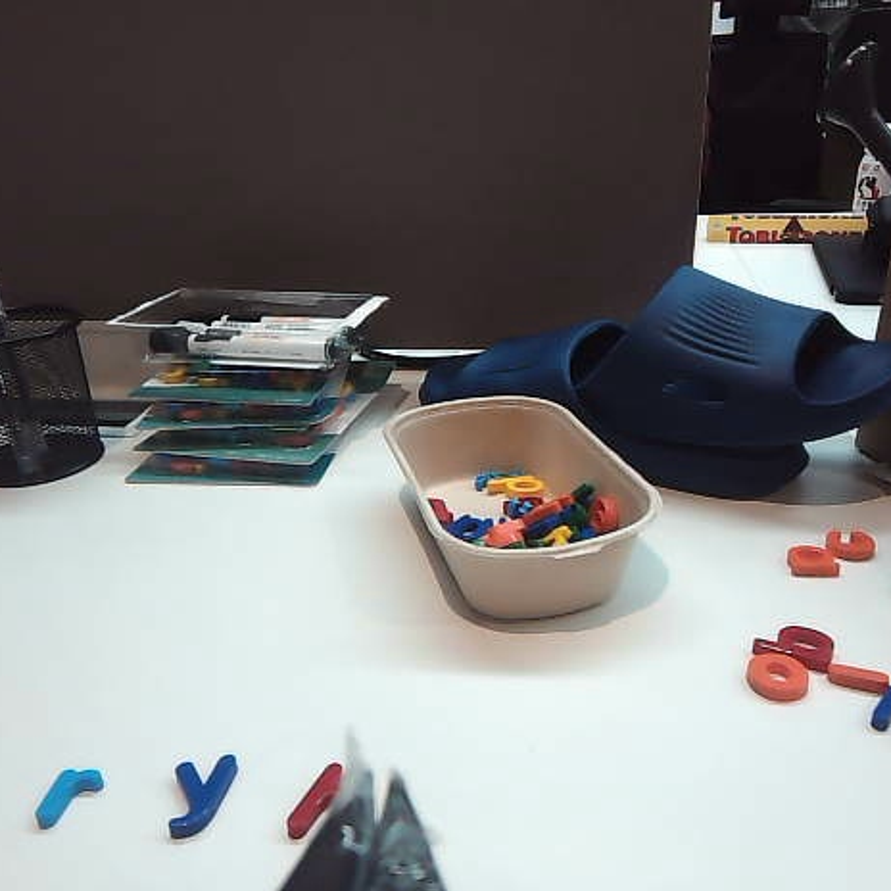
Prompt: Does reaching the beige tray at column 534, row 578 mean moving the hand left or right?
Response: Right

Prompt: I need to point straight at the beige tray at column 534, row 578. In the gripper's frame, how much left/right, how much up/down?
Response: 1.5 inches to the right and 6.6 inches down

